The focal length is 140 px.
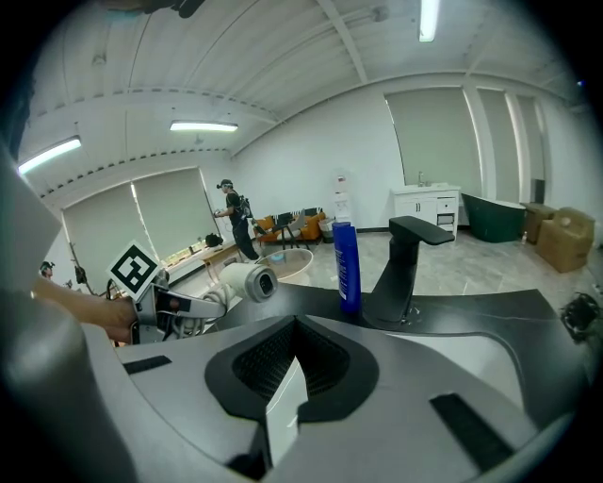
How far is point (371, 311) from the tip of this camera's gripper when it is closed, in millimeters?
88

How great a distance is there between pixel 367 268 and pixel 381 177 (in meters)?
1.622

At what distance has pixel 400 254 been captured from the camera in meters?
0.174

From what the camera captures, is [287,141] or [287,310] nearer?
[287,310]

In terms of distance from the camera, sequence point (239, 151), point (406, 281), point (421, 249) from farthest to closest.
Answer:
point (239, 151), point (421, 249), point (406, 281)

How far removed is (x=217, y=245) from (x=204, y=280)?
4.079 feet

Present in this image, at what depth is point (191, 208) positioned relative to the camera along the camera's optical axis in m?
2.965

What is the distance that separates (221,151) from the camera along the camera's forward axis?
3.239m

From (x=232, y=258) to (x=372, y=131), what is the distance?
3257 mm

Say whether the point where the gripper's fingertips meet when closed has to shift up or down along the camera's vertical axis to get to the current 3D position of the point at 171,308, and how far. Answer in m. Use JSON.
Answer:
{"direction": "down", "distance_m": 0.036}

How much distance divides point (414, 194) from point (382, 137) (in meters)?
1.112

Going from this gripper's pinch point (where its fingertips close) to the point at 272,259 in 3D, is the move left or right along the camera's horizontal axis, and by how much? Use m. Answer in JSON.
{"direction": "left", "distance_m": 0.248}

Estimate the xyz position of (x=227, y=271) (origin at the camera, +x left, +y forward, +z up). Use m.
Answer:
(0.146, 0.274, -0.053)

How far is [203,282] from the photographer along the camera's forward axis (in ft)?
7.696

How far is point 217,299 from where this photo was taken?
221 millimetres

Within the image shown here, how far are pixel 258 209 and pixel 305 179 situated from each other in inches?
64.16

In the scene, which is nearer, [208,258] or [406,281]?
[406,281]

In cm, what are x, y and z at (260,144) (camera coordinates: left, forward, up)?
(90.4, 294.9, 242.6)

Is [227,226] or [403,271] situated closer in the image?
[403,271]

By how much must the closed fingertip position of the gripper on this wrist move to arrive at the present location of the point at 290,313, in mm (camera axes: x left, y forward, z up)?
(11, 221, -112)

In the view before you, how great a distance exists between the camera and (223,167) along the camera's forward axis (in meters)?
3.387

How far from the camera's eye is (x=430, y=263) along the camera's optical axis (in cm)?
128.3

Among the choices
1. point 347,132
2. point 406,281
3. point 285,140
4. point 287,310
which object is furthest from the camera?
point 285,140

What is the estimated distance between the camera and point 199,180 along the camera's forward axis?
9.908 feet

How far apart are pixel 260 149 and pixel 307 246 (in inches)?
103.27

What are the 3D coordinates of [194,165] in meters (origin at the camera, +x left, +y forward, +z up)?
(2.542, 2.773, 1.970)

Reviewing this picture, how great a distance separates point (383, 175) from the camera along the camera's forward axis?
6.763 feet
